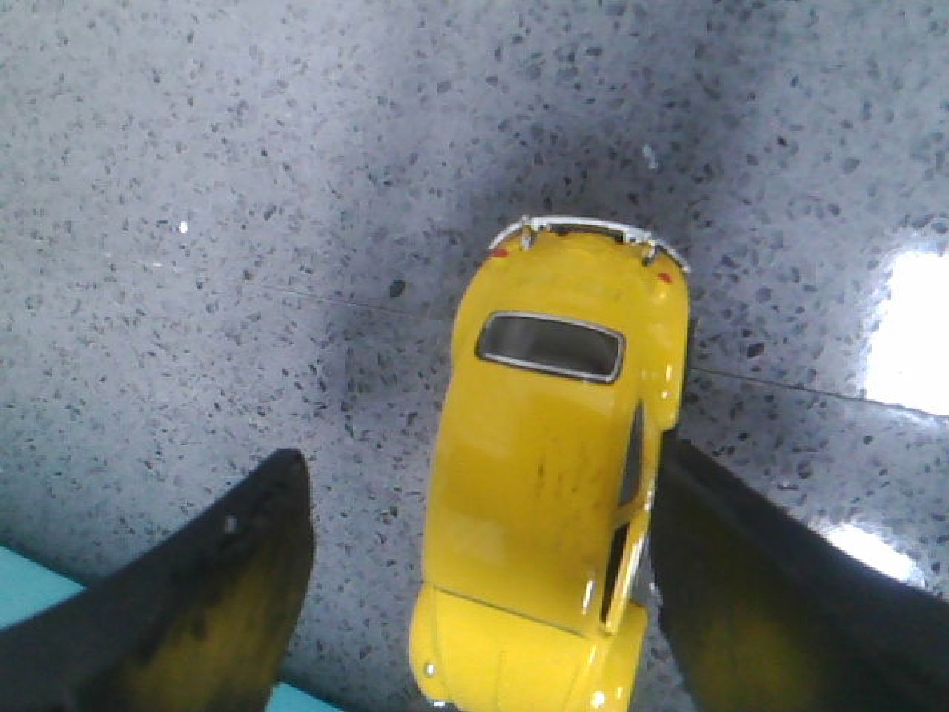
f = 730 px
In which lateral direction, left or right, does the yellow beetle seen at column 552, row 475 sit relative to the gripper? Reply in plain English.

Easy: right.

